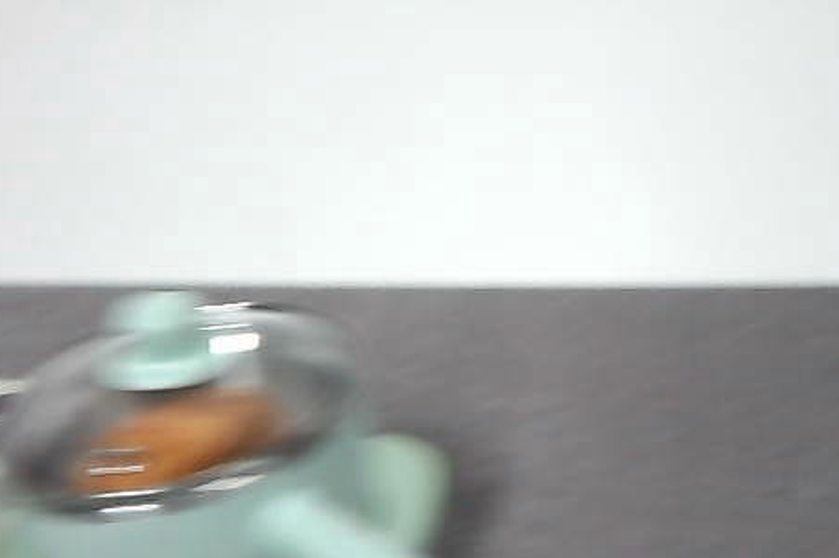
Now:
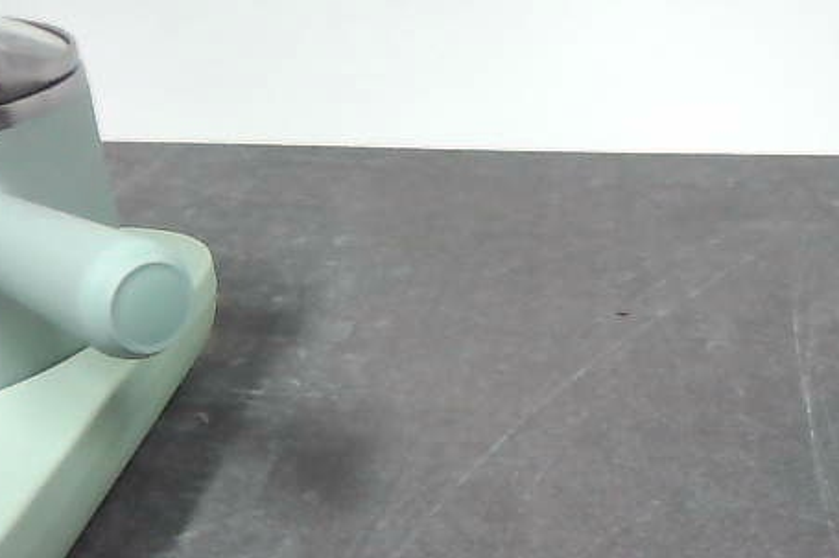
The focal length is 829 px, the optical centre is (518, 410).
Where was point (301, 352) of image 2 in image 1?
[502, 534]
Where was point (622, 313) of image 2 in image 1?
[779, 495]
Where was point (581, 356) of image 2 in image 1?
[742, 544]
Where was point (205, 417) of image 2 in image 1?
out of view
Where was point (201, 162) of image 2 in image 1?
[404, 311]
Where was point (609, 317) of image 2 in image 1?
[767, 498]
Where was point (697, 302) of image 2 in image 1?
out of view
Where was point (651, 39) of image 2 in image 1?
[809, 190]
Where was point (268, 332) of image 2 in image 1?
[474, 510]
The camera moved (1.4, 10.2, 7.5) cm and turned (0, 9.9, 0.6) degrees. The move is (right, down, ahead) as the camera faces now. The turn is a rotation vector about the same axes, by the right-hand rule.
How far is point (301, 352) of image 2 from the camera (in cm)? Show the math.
Match in image 1: (502, 534)
Lens distortion: small
Without the rotation = (502, 534) rotated by (0, -9.9, -0.6) degrees = (358, 537)
Shift in y = 537 - 352 = 185 px
Pixels from centre = 537 - 410 = 127 px
Depth = (focal length · move down - pixels from centre · move ahead) / shift = (829 · 10.2 - 127 · 7.5) / 185 = (8455.8 - 952.5) / 185 = 7503.3 / 185 = 40.6 cm
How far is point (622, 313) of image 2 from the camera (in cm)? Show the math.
Match in image 1: (779, 495)
Lens distortion: small
Without the rotation = (779, 495) rotated by (0, -9.9, -0.6) degrees = (629, 490)
Shift in y = 490 - 313 = 177 px
Pixels from centre = 490 - 410 = 80 px
Depth = (focal length · move down - pixels from centre · move ahead) / shift = (829 · 10.2 - 80 · 7.5) / 177 = (8455.8 - 600) / 177 = 7855.8 / 177 = 44.4 cm
